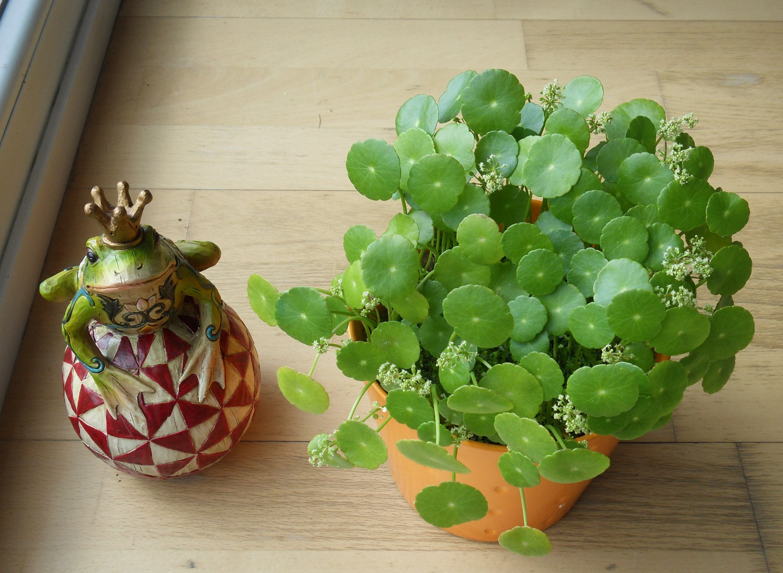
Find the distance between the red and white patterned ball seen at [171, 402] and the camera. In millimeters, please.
589mm
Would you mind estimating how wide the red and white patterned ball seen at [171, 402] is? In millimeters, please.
105mm
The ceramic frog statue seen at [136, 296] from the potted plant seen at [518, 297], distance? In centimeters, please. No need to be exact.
18cm
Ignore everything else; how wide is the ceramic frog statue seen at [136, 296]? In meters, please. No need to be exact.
0.08m
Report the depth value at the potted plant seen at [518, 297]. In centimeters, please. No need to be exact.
52cm
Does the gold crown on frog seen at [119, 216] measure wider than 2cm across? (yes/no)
yes
